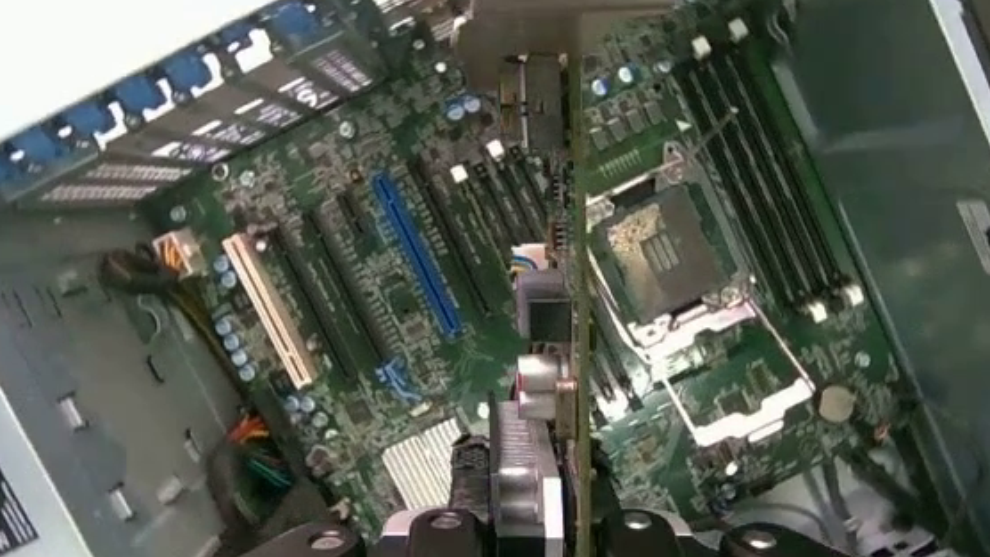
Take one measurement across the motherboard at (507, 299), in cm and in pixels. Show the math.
True span: about 31.5 cm
Edges: (257, 398), (817, 177)
Apparent span = sqrt((817 - 257)^2 + (398 - 177)^2) = 602 px
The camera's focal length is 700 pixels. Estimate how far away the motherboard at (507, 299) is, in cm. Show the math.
Distance from the camera = focal length * true span / apparent span = 700 * 31.5 / 602 = 36.6 cm
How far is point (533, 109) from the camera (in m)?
0.12
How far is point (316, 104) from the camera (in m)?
0.34
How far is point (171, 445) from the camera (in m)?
0.31
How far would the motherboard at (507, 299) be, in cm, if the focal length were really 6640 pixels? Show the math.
Distance from the camera = focal length * true span / apparent span = 6640 * 31.5 / 602 = 347.4 cm
